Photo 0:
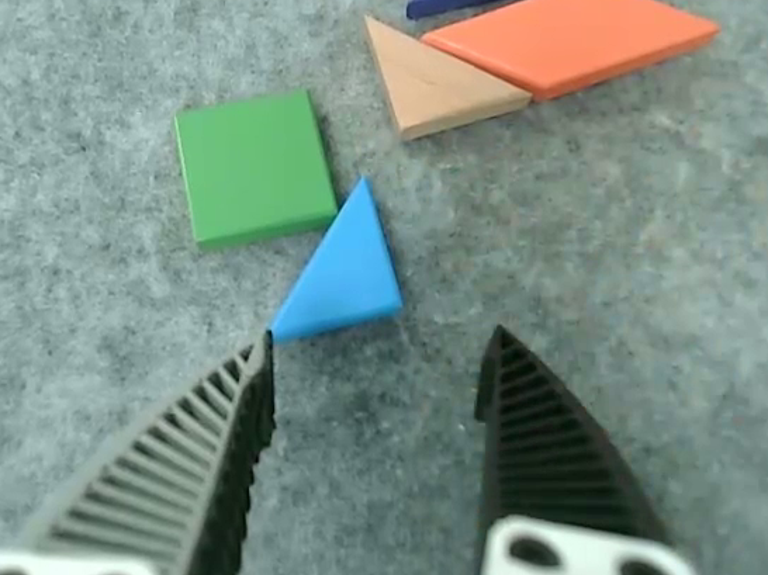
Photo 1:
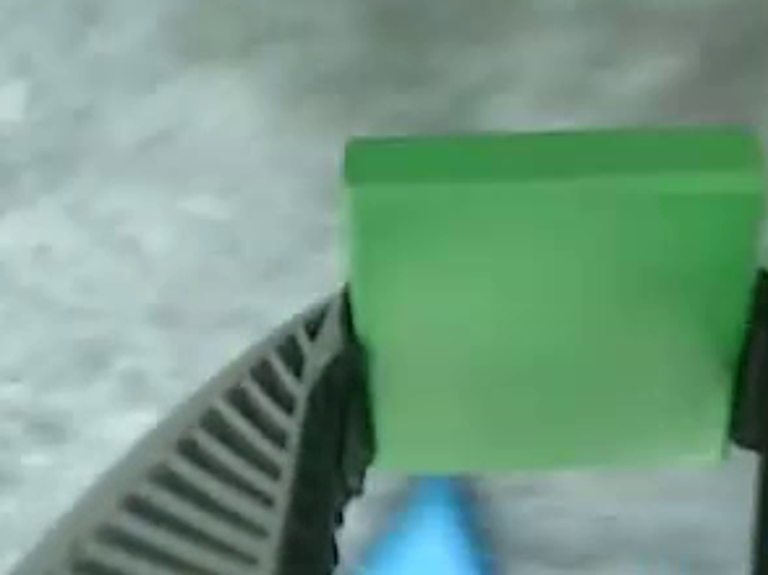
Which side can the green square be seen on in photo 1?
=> Right.
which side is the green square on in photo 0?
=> Left.
